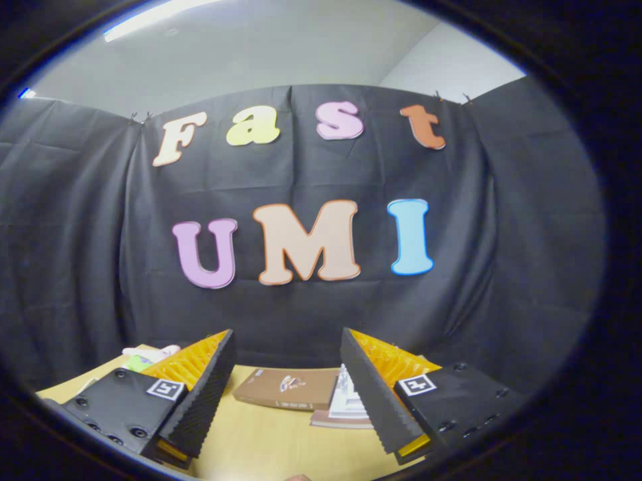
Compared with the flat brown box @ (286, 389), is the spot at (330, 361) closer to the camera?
No.
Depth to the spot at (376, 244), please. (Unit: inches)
Approx. 31.7 inches.
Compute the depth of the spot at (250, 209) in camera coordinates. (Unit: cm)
Approx. 82.1 centimeters.
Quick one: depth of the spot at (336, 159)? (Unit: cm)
Approx. 81.8 centimeters.
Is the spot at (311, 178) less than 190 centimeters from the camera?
Yes.
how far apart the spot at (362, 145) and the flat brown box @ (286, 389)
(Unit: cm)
Approx. 101.4 centimeters.
